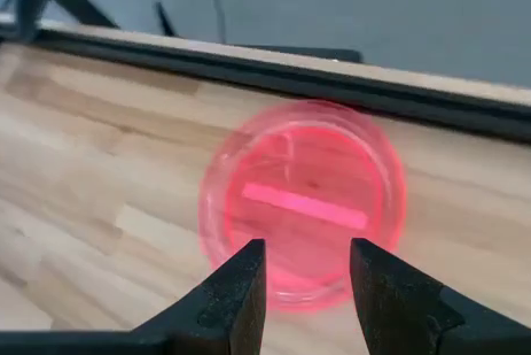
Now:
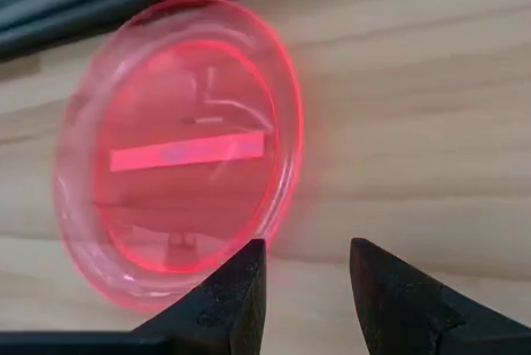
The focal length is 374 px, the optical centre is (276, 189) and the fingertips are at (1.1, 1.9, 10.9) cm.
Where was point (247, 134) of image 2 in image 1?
[355, 211]
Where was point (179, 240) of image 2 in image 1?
[289, 265]
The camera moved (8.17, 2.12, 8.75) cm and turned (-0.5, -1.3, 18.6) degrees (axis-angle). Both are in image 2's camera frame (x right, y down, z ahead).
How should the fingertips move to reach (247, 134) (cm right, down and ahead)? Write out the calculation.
Same point in image 1: (355, 211)
Lens distortion: small
With the camera's turn undone = (355, 211) rotated by (0.5, 1.3, -18.6) degrees = (366, 180)
Shift in x = 366 - 247 = 119 px
Pixels from centre = 366 - 276 = 90 px
Depth = (focal length × move right - pixels from centre × move ahead) / shift = (374 × 8.17 - 90 × 8.75) / 119 = (3055.58 - 787.5) / 119 = 2268.08 / 119 = 19.1 cm
Right of the camera = (x - centre x) × depth / focal length = (247 - 276) × 19.1 / 374 = -1.5 cm
Down from the camera = (y - centre y) × depth / focal length = (134 - 189) × 19.1 / 374 = -2.8 cm
Offset = (right, down, depth) - fingertips = (-1.5, -2.8, 19.1) - (1.1, 1.9, 10.9) = (-2.6, -4.7, 8.2) cm
Between the fingers? no
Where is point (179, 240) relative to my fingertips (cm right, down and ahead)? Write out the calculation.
Same point in image 1: (289, 265)
Lens distortion: small
With the camera's turn undone = (289, 265) rotated by (0.5, 1.3, -18.6) degrees = (320, 252)
Shift in x = 320 - 179 = 141 px
Pixels from centre = 320 - 276 = 44 px
Depth = (focal length × move right - pixels from centre × move ahead) / shift = (374 × 8.17 - 44 × 8.75) / 141 = (3055.58 - 385) / 141 = 2670.58 / 141 = 18.9 cm
Right of the camera = (x - centre x) × depth / focal length = (179 - 276) × 18.9 / 374 = -4.9 cm
Down from the camera = (y - centre y) × depth / focal length = (240 - 189) × 18.9 / 374 = 2.6 cm
Offset = (right, down, depth) - fingertips = (-4.9, 2.6, 18.9) - (1.1, 1.9, 10.9) = (-6.0, 0.7, 8.0) cm
Between the fingers? no
